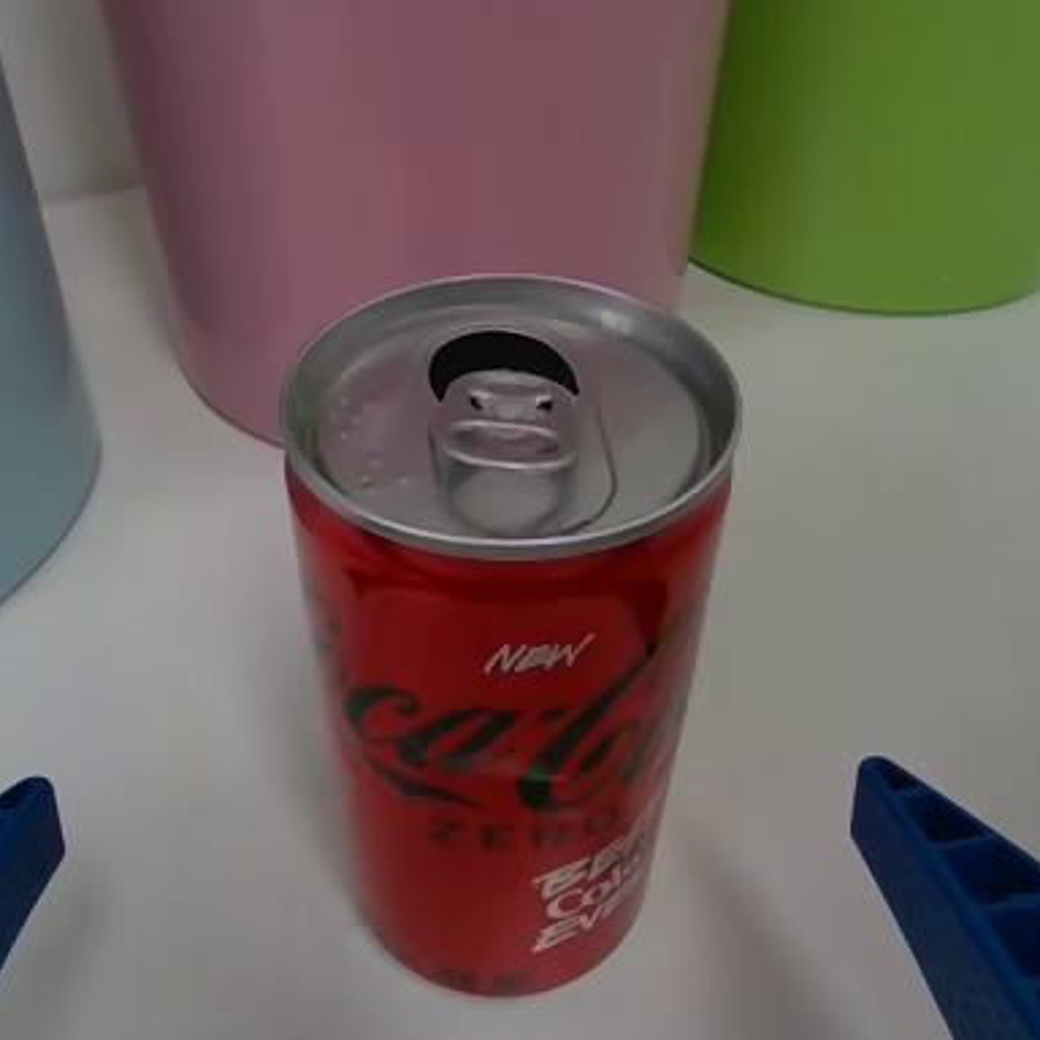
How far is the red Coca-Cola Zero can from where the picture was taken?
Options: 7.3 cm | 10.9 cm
10.9 cm
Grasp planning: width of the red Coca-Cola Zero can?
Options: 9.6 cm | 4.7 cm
4.7 cm
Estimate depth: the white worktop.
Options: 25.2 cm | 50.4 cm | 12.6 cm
25.2 cm
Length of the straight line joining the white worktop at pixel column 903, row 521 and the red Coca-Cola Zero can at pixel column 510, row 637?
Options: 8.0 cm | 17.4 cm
17.4 cm
